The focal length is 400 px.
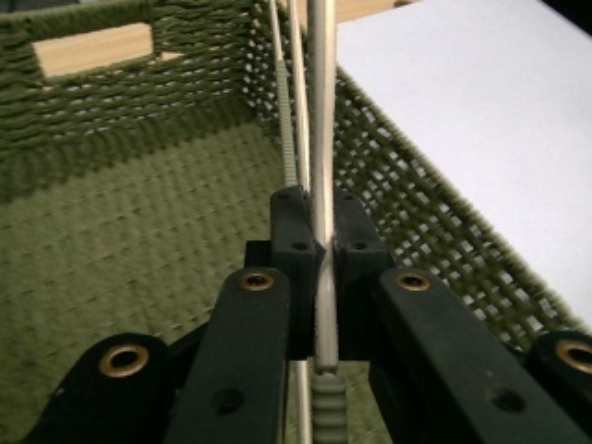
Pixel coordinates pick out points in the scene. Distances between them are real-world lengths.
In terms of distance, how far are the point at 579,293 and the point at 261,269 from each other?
41.3cm

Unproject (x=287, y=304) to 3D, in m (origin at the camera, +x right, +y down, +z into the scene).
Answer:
(-0.002, 0.014, 0.070)

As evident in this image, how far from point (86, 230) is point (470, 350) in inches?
11.80

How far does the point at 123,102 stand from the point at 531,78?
0.539 metres

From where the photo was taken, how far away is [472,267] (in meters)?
0.247

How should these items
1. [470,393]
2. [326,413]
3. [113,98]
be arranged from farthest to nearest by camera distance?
[113,98] > [326,413] > [470,393]

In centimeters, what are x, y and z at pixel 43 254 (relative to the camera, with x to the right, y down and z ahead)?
(-18.0, 2.3, 28.1)

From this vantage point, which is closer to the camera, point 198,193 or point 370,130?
point 370,130

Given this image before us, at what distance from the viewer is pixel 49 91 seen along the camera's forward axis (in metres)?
0.287

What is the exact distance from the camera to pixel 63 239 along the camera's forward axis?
0.289 metres

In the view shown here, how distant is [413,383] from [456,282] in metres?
0.210

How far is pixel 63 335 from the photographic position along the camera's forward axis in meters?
0.256

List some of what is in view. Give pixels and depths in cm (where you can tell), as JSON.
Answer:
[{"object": "basket floor", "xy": [106, 241], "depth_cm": 29.6}, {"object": "hanger bar", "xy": [320, 130]}]

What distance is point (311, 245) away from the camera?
8.7cm

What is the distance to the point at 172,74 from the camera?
339 mm

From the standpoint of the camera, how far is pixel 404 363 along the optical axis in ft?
0.217

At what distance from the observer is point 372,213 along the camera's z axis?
1.005ft
